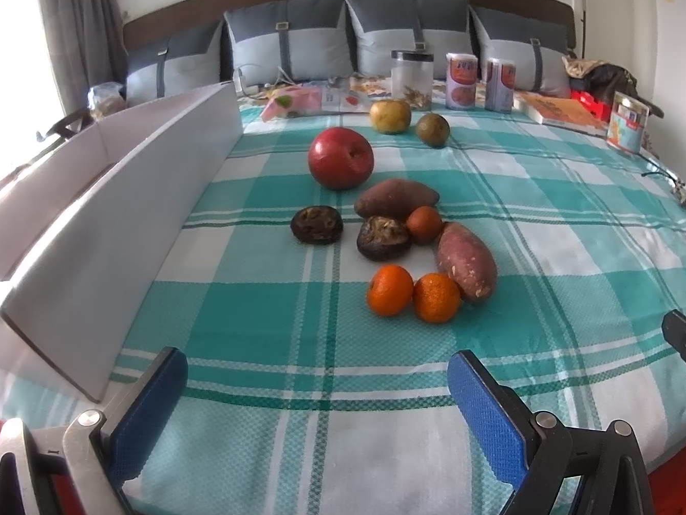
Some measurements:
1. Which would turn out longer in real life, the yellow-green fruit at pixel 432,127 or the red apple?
the red apple
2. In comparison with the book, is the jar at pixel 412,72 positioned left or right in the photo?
left
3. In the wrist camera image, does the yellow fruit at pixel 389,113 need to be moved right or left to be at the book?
right
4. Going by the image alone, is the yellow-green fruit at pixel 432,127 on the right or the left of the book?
left
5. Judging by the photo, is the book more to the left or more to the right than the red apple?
right
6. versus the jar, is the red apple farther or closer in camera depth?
closer
